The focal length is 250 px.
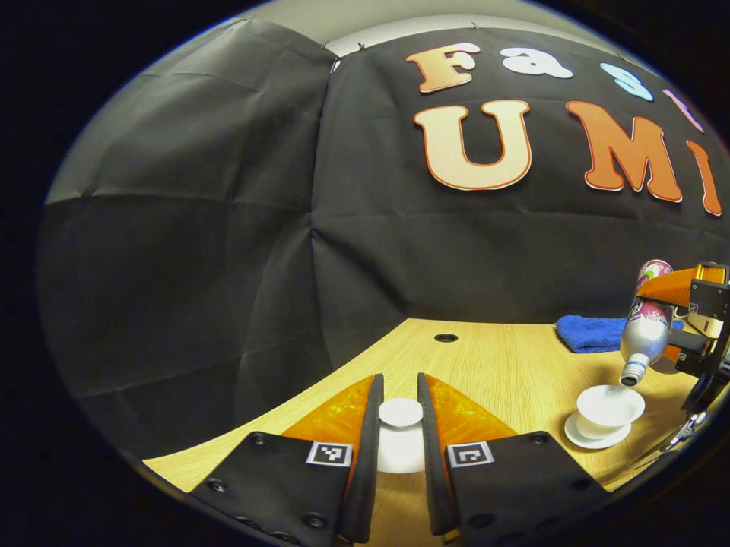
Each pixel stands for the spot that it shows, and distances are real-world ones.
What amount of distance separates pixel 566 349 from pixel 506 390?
0.225m

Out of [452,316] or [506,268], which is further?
[452,316]

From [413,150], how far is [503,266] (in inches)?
16.88

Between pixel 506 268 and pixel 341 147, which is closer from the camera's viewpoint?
pixel 506 268

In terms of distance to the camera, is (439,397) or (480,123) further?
(480,123)

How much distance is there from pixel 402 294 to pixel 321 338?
300 millimetres

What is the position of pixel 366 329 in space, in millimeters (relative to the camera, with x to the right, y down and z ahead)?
(3, 196, 736)

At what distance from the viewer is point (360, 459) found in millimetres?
60

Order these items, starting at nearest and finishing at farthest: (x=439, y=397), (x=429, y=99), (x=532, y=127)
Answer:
(x=439, y=397) < (x=532, y=127) < (x=429, y=99)

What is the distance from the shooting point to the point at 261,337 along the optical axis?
0.515 meters

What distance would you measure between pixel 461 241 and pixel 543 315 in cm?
32.4

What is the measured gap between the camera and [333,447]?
0.062 m

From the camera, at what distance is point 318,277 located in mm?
723

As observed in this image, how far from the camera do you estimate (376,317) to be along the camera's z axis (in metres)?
0.725

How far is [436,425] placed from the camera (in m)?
0.078

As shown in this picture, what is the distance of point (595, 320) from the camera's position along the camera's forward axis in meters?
0.385

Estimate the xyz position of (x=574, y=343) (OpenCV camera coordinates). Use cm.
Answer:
(40.8, 15.9, 32.8)

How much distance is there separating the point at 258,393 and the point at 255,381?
0.126 ft

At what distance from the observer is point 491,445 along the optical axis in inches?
2.13

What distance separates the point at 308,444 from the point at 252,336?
498 mm

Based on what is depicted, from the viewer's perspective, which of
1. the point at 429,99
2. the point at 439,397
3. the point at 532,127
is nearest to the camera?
the point at 439,397

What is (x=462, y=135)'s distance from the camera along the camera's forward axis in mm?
507

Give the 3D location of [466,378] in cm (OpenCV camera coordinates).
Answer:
(15.3, 18.7, 32.1)
